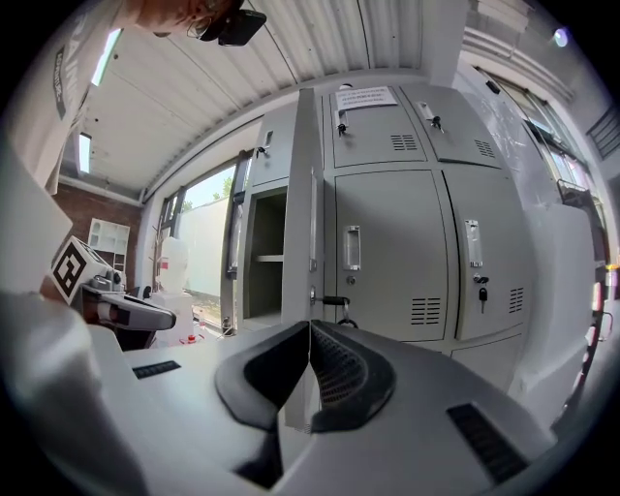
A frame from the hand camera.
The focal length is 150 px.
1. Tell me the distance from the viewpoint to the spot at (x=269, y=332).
Roughly 8.7 centimetres.
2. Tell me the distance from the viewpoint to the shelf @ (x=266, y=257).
Roughly 47.3 centimetres.
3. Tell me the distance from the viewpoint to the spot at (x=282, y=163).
Roughly 44.5 centimetres.
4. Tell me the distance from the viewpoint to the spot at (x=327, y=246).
Roughly 35.5 centimetres.
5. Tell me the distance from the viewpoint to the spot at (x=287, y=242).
Roughly 12.7 centimetres.
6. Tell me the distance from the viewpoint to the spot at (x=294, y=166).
Roughly 12.8 centimetres.
